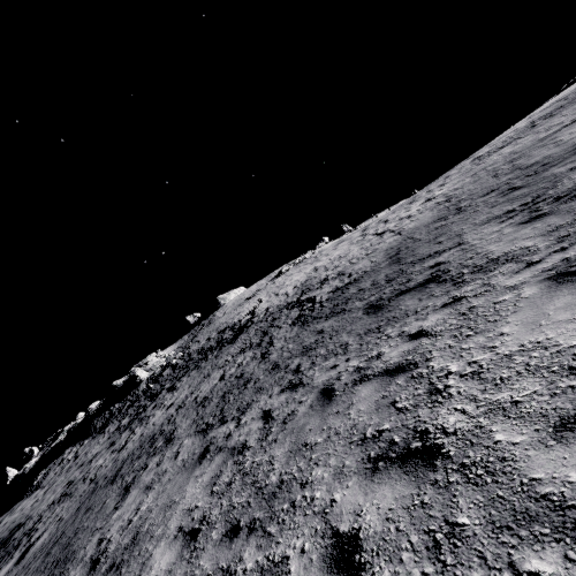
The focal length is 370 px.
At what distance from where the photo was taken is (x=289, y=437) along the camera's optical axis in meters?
6.24

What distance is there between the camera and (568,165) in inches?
395

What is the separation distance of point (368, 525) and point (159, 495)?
7487mm

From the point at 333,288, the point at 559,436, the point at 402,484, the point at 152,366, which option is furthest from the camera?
the point at 152,366

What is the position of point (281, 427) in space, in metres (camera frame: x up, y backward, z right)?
(-2.67, -7.00, -0.15)

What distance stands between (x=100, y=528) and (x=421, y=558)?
10217 millimetres

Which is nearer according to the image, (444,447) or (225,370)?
(444,447)

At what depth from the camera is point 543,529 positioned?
2.09 meters

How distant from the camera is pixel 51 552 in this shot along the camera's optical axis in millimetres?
10809

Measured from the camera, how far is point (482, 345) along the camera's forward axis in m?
4.53

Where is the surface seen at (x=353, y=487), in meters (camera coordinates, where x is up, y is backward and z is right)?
(-1.98, -3.68, 0.63)

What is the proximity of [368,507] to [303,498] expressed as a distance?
3.76ft

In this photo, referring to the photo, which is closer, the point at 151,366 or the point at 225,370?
the point at 225,370

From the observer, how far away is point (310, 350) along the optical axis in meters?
11.0

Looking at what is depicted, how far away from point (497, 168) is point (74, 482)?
1030 inches

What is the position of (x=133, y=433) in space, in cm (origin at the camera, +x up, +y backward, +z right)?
(-821, -2020, -876)

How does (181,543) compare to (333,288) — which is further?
(333,288)

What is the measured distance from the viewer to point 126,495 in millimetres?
10506

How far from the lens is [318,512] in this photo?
3.74 metres

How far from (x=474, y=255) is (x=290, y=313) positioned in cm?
1107

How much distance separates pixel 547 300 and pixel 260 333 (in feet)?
52.5

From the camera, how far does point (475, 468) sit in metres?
2.81

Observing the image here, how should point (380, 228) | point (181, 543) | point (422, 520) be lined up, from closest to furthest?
point (422, 520)
point (181, 543)
point (380, 228)
